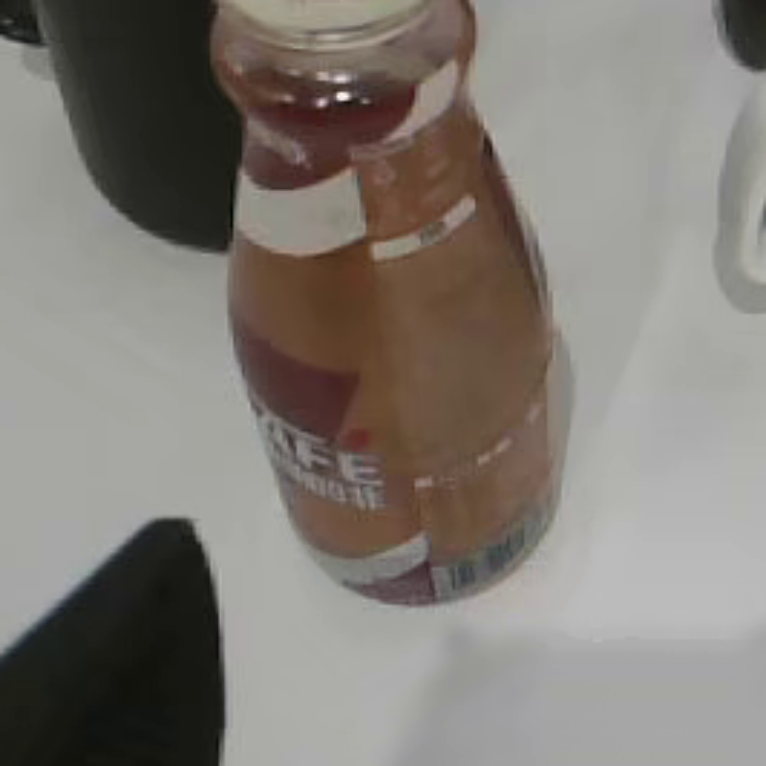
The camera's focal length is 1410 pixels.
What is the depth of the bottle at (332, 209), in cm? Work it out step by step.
Actual size ≈ 4.1 cm
Edges: (238, 235), (499, 164)
Size in pixels = sqrt((499 - 238)^2 + (235 - 164)^2) = 270 px
Distance = focal length * actual size / size in pixels = 1410 * 4.1 / 270 = 21.4 cm
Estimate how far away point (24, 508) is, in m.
0.293
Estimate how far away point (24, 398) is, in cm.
31.0
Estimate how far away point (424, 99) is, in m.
0.189
